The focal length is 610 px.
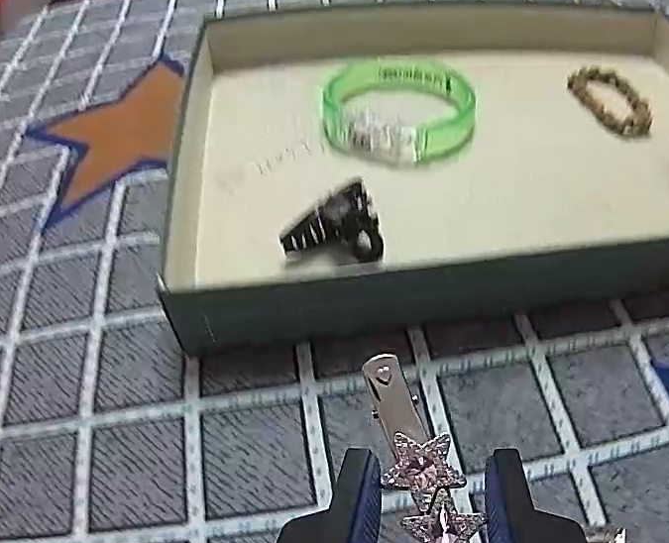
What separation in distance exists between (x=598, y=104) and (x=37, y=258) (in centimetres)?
28.7

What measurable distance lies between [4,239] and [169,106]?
0.386 feet

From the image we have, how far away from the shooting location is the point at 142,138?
0.306m

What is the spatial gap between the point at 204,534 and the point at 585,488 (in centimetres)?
11.6

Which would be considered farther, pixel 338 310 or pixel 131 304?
pixel 131 304

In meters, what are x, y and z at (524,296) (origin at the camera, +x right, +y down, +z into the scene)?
(0.066, 0.009, 0.206)

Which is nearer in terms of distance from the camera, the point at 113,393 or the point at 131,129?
the point at 113,393

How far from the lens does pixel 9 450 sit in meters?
0.188

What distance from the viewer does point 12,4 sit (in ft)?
4.270

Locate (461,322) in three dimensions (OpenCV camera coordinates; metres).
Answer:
(0.045, 0.018, 0.212)

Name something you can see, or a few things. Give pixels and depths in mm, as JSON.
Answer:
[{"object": "tray", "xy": [507, 283], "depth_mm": 199}, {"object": "star hair clip", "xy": [438, 526], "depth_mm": 115}]

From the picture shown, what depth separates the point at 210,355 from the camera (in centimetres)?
21.0

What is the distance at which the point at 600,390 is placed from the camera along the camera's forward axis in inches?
7.45

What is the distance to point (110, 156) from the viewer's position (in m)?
0.298

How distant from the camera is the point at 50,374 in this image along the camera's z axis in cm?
20.8

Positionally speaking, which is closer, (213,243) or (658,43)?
(213,243)

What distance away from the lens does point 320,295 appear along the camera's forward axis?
19.0 cm

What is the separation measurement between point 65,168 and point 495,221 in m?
0.215
